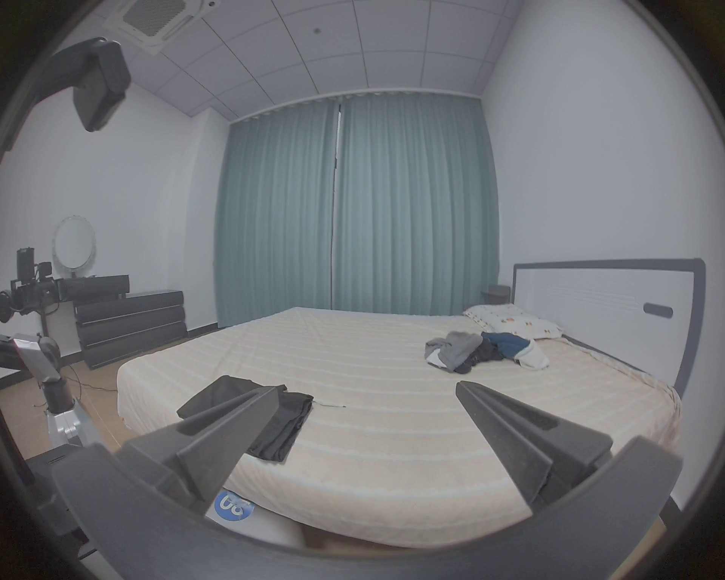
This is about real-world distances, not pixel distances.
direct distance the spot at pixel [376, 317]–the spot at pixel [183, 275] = 2.18 m
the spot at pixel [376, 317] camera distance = 1.51 m
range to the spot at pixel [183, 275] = 1.73 m
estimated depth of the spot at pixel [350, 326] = 1.24 m
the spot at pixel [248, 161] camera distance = 1.98 m
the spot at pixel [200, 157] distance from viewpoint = 1.67 m
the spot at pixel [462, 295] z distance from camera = 1.83 m
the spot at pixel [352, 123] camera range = 1.77 m
